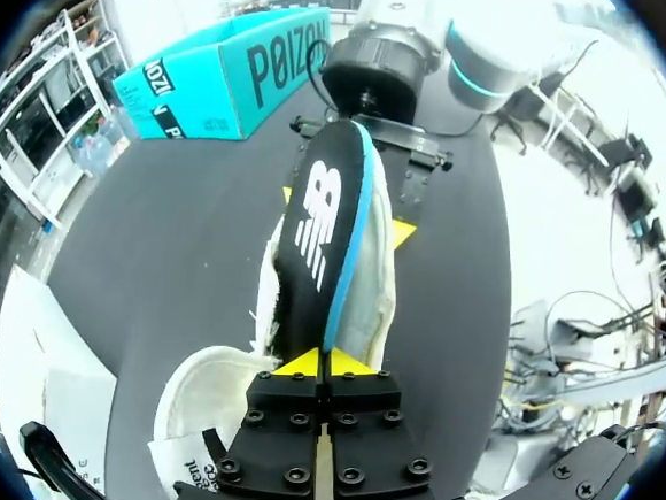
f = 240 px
Need depth of the insole @ column 324, row 229 from the camera. [centimetres] Use a full sentence.
From the viewpoint of this photo, the insole @ column 324, row 229 is 12.2 centimetres away.

How far does the camera sit from the point at column 240, row 240 (centimetres)? Use a full sentence.
Relative to the camera, the point at column 240, row 240 sits at a depth of 24.1 centimetres.

What distance is the point at column 470, row 262 from the camera at (centimetres)? Use a full sentence.
From the viewpoint of this photo, the point at column 470, row 262 is 23.6 centimetres away.

the depth at the point at column 330, row 244 (centimetres)? Use a full sentence.
The point at column 330, row 244 sits 11.6 centimetres from the camera.

How much farther than the point at column 405, row 170 is the point at column 164, row 163 from the camera (centimetres)? Use a full sentence.
Compared with the point at column 405, row 170, the point at column 164, row 163 is farther from the lens by 12.2 centimetres.

Less than 60 centimetres between the lens and the point at column 169, row 162?
Yes

I need the actual distance from the point at column 330, row 244 to the insole @ column 324, row 229, not the on-screen one. [centimetres] Use a full sentence.
The Euclidean distance from the point at column 330, row 244 to the insole @ column 324, row 229 measures 1.0 centimetres.

Given 10 centimetres, is the point at column 263, row 183 nearer the camera than that?
No

